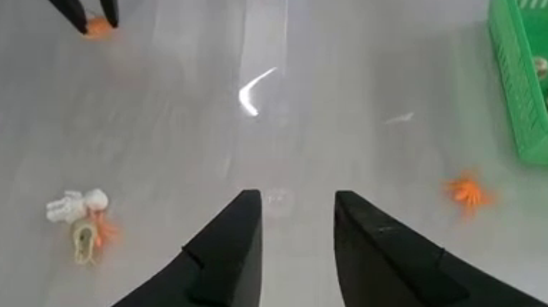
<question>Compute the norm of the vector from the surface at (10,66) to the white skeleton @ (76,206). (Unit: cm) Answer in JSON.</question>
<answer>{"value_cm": 14.8}</answer>
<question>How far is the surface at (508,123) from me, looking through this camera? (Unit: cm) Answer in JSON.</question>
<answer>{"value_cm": 30.0}</answer>
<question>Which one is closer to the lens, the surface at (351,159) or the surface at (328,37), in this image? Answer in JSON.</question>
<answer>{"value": "surface at (351,159)"}</answer>
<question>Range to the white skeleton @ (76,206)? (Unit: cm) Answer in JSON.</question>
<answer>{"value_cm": 27.9}</answer>
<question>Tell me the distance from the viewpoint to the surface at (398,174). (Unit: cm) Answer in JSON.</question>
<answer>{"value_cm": 28.7}</answer>
